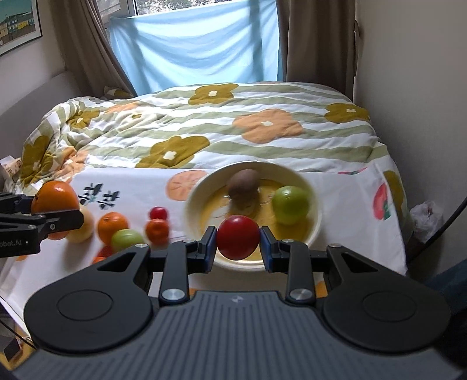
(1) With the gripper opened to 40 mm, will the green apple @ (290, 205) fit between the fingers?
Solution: Nope.
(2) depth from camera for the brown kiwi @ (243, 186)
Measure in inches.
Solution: ~13.1 in.
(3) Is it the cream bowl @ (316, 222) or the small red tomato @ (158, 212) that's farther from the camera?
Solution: The small red tomato.
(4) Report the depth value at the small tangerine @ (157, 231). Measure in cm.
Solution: ~29.6 cm.
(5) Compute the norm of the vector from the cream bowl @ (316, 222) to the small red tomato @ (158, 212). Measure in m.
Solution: ~0.239 m.
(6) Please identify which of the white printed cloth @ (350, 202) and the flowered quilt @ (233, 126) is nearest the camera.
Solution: The white printed cloth.
